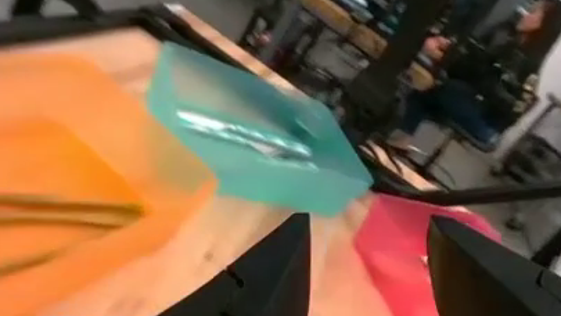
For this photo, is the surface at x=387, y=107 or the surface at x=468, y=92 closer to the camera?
That would be the surface at x=387, y=107.
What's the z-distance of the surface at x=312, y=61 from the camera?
That's 122 inches.
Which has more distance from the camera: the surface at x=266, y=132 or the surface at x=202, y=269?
The surface at x=266, y=132.
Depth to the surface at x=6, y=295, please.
Somewhere near 11 inches.
